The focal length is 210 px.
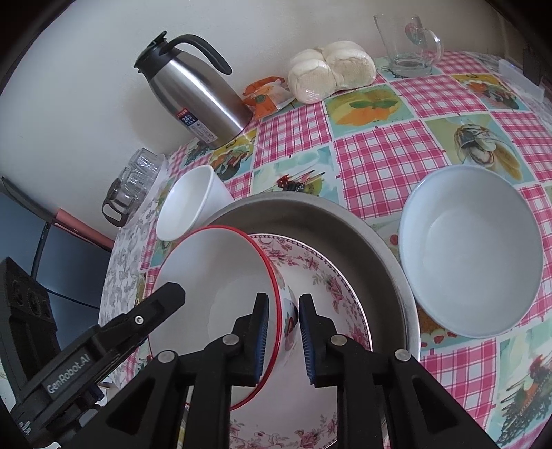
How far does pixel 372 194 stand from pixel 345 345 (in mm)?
160

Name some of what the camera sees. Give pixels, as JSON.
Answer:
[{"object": "glass mug", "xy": [407, 45]}, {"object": "pale blue bowl", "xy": [473, 249]}]

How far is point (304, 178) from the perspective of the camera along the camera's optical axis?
0.24 m

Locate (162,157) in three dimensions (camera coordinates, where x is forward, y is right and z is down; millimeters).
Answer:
(555, -370, -272)

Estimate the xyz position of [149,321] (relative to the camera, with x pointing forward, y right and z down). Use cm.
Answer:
(10.6, -8.0, 4.8)

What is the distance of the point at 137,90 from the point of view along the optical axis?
371 millimetres

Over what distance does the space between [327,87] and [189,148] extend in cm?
38.8

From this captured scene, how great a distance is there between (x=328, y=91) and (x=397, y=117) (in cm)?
13.1

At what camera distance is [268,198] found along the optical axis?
168mm

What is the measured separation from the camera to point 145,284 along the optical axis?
348 mm

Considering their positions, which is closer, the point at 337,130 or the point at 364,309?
the point at 364,309

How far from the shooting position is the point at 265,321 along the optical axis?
98mm

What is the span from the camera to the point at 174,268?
5.64 inches

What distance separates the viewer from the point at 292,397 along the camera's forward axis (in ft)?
0.42

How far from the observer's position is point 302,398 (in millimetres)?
123

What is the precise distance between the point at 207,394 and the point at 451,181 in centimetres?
18.0

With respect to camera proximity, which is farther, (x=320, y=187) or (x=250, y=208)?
(x=320, y=187)

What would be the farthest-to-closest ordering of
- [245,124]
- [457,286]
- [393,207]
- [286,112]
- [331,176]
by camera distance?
[245,124] → [286,112] → [331,176] → [393,207] → [457,286]
